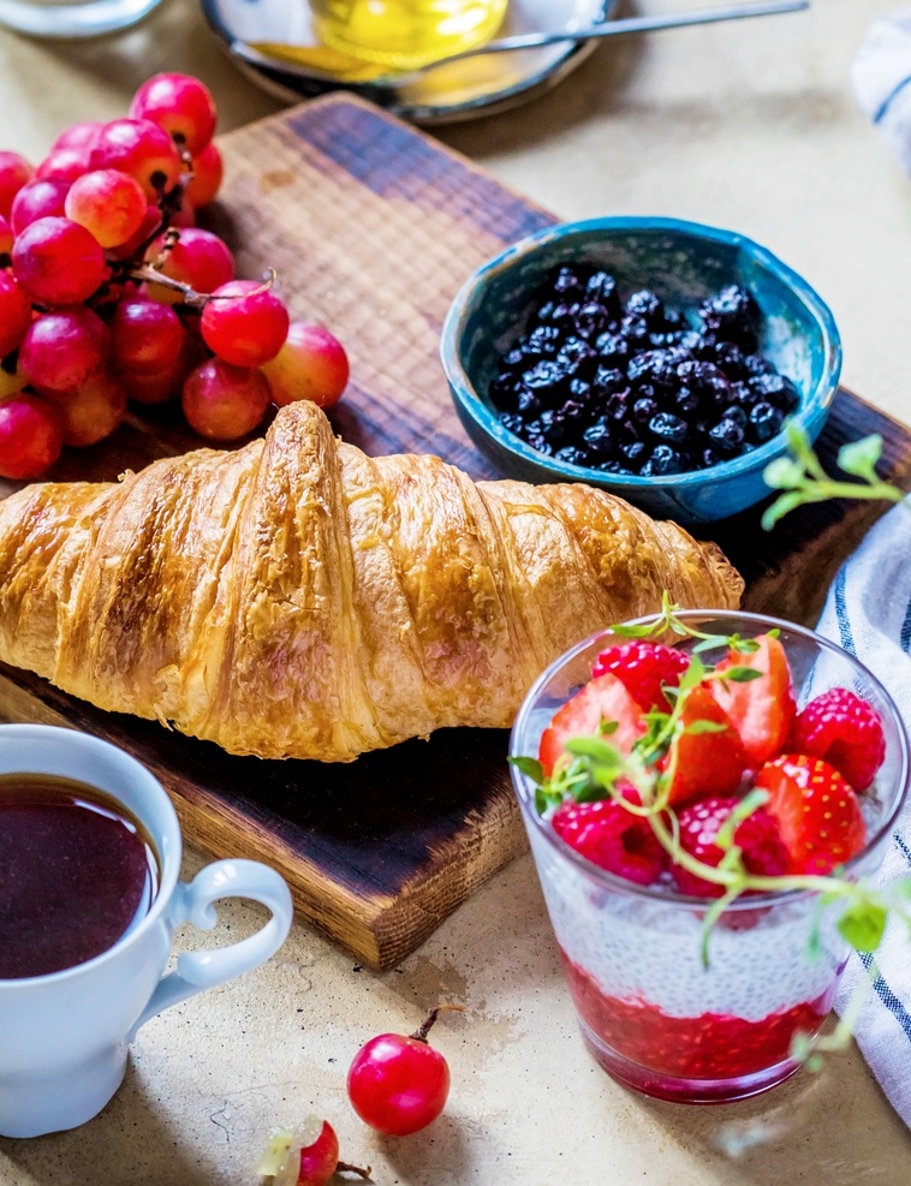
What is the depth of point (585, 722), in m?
0.585
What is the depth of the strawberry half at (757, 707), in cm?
58.7
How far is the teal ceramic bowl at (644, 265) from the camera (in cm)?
72.3
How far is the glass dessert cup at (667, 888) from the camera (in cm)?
59.0
